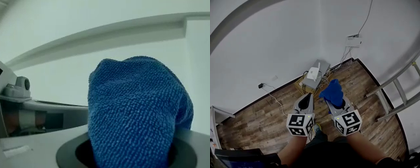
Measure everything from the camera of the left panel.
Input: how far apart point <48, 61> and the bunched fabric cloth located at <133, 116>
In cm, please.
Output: 144.3
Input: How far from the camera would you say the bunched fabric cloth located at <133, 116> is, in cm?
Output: 6.1
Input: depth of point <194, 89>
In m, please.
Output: 0.623
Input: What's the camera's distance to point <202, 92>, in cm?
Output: 56.6
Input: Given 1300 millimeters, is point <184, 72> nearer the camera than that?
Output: Yes.
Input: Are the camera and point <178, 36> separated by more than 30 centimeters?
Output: Yes.
